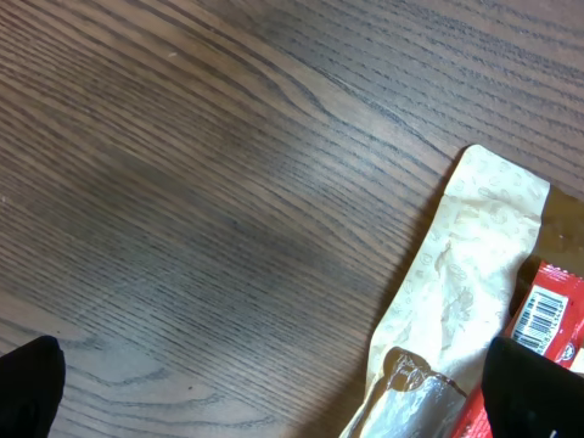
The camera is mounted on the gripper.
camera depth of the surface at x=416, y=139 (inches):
7.2
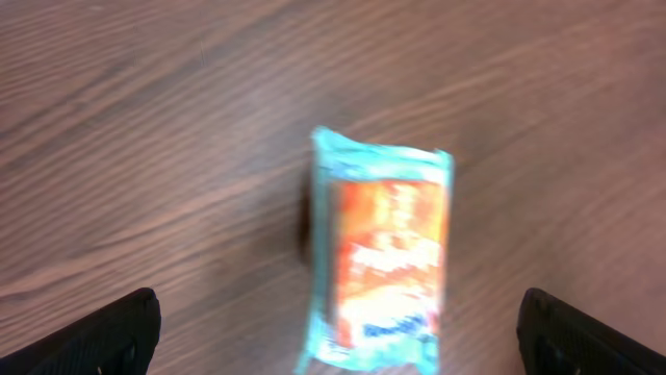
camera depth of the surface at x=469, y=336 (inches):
11.8
